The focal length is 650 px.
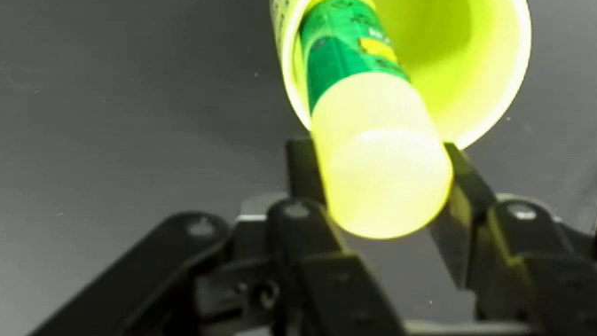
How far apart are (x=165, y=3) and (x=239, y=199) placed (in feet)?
0.374

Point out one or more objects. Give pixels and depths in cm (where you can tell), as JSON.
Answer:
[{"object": "glue stick", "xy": [365, 110], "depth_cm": 15.4}, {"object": "yellow mug", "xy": [451, 26]}]

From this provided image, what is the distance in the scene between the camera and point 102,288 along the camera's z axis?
103 millimetres

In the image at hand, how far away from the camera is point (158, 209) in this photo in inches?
13.99

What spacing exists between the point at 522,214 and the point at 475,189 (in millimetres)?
15

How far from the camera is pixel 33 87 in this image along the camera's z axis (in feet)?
1.036

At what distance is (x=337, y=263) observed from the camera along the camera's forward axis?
10.5 centimetres

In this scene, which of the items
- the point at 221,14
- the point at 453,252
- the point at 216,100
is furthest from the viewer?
the point at 216,100

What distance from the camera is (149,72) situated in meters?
0.318

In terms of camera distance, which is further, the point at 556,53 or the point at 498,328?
the point at 556,53

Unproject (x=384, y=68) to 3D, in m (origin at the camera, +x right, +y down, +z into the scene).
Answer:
(0.022, -0.026, 0.171)

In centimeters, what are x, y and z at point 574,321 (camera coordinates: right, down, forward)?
(3.8, 2.1, 9.4)

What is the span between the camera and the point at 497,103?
8.44 inches

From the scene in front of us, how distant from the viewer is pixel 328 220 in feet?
0.417

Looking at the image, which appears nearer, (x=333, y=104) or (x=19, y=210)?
(x=333, y=104)

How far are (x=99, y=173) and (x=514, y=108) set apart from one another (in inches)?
8.71

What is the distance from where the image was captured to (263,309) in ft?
0.407
